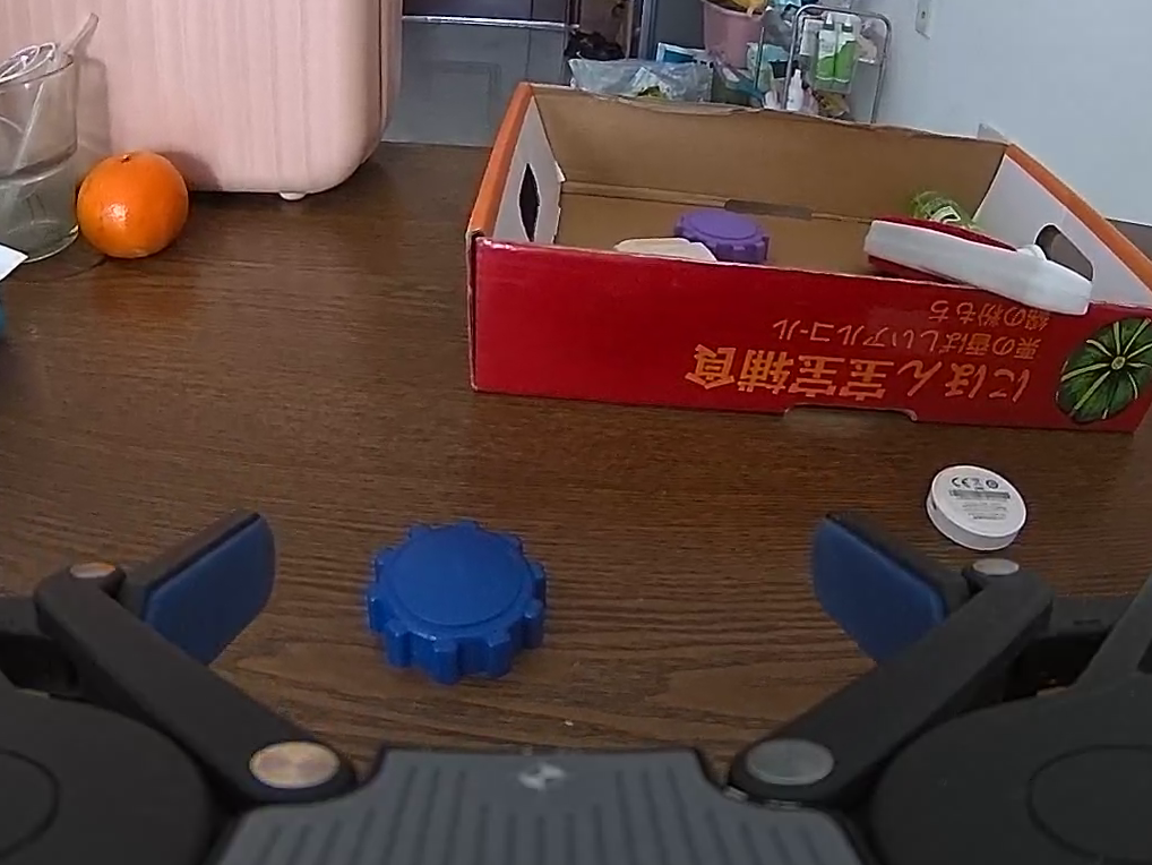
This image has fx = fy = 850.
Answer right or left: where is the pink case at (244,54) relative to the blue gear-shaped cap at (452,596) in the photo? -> left
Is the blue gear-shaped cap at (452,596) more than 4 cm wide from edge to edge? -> yes
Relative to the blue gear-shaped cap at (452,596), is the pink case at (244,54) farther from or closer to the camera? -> farther
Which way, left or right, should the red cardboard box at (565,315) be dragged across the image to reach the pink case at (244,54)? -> left
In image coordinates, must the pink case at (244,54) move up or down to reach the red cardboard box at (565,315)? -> down
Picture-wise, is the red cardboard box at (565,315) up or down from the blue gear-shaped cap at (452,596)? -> up
